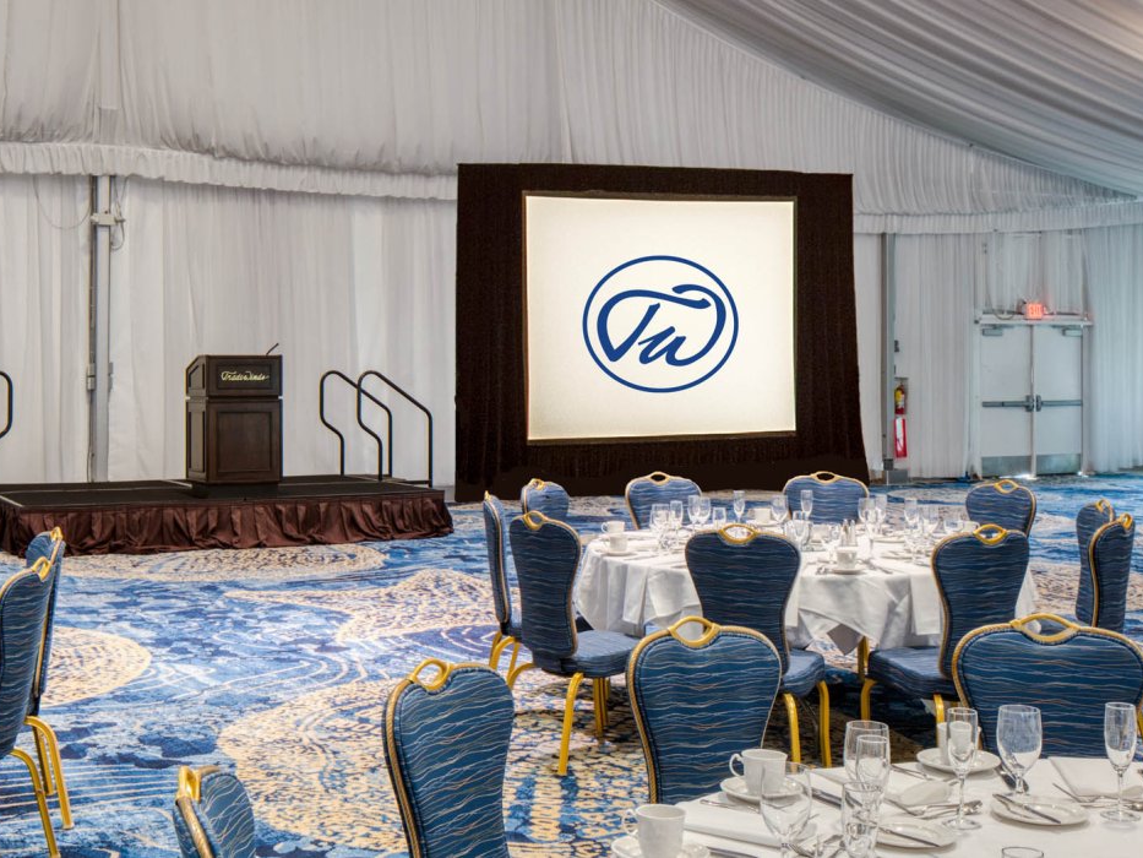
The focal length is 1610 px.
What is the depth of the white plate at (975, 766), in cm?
302.5
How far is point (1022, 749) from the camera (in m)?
2.717
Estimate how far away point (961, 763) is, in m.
2.768
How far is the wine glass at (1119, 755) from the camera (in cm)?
270.1
